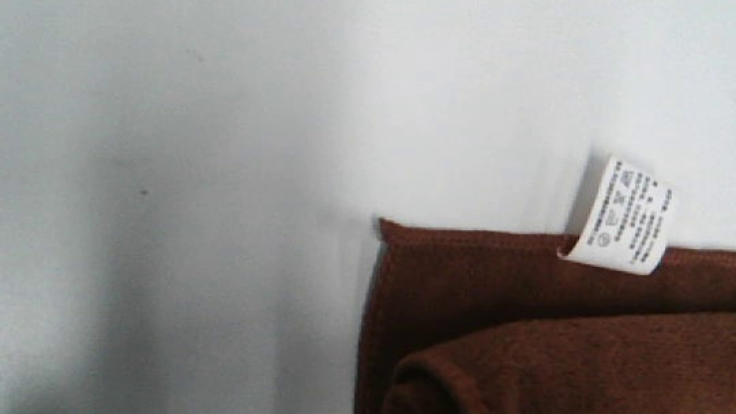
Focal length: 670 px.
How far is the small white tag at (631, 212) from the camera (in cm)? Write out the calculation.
Real size ≈ 2.9 cm
Edge pixels: (604, 267), (652, 172)
Size in the image = sqrt((652 - 604)^2 + (267 - 172)^2) = 106 px
Depth = focal length * real size / size in the image = 670 * 2.9 / 106 = 18.3 cm
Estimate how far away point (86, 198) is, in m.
0.14
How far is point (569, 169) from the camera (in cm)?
18.7
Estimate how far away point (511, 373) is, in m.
0.14
